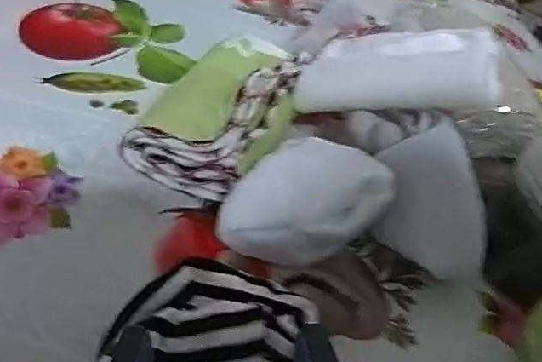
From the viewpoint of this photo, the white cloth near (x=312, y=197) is 7.8 in away.
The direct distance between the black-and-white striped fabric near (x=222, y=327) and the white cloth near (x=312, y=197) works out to 2.5 in.
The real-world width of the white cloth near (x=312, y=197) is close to 2.4 in.
